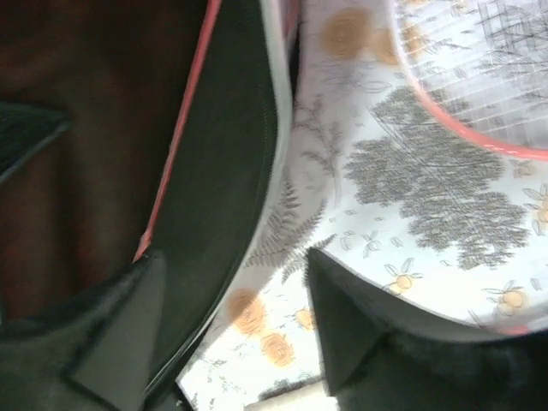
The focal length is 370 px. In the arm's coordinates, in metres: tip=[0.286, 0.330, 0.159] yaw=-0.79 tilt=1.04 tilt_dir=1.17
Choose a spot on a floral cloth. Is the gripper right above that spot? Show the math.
Floral cloth: at (455, 222)
Where the gripper would land: (349, 241)
Offset right in the picture ≈ 0.069 m
Offset up in the picture ≈ 0.014 m
Picture right, in the arm's axes = (cos(yaw), sin(yaw)) = (cos(-0.79), sin(-0.79)) = (0.704, -0.710)
Picture up, in the arm's axes = (-sin(yaw), cos(yaw)) = (0.710, 0.704)
Move = offset right × picture right + offset up × picture up = 0.069 × (0.704, -0.710) + 0.014 × (0.710, 0.704) = (0.059, -0.039) m
Target = tip + move = (0.286, 0.330) + (0.059, -0.039) = (0.345, 0.291) m
Distance to move = √(0.059² + (-0.039)²) = 0.071 m
Lined up (within 0.02 m)? 0.071 ≥ 0.02, so no
